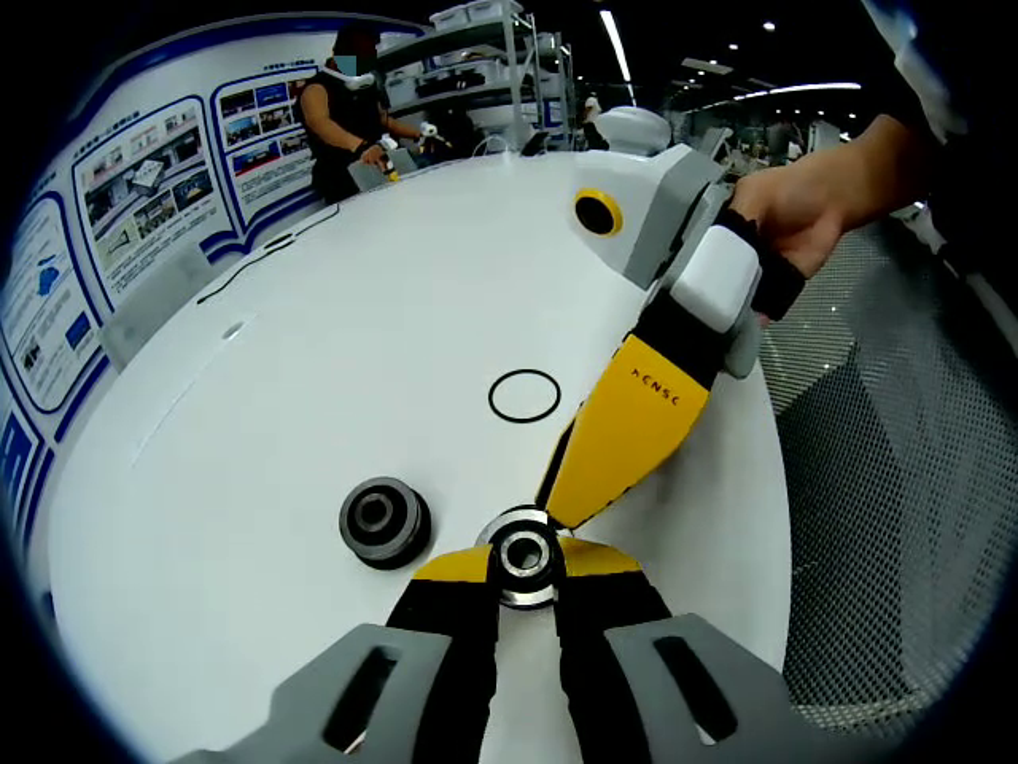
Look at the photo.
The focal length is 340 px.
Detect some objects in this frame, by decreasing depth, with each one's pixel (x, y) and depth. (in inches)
- white plastic bin: [489, 120]; 99.2 in
- black cylindrical part: [385, 522]; 5.1 in

